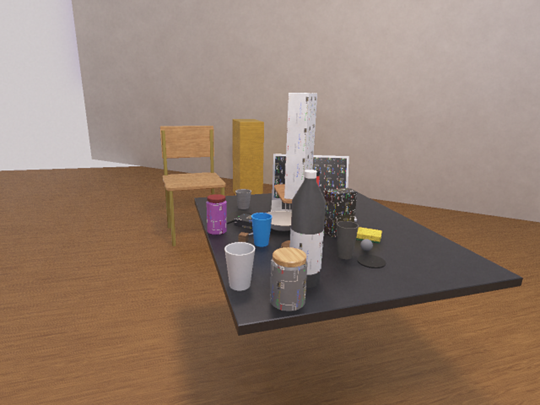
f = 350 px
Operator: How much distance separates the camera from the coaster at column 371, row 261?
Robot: 1.10 metres
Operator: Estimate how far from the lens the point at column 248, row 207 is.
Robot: 1.58 metres
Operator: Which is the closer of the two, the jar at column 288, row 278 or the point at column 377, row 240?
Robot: the jar at column 288, row 278
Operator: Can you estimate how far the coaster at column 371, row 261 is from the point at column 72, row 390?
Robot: 1.25 metres
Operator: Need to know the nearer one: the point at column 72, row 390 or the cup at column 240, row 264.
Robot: the cup at column 240, row 264
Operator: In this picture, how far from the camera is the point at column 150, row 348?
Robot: 1.61 metres
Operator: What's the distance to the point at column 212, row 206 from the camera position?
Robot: 1.24 metres
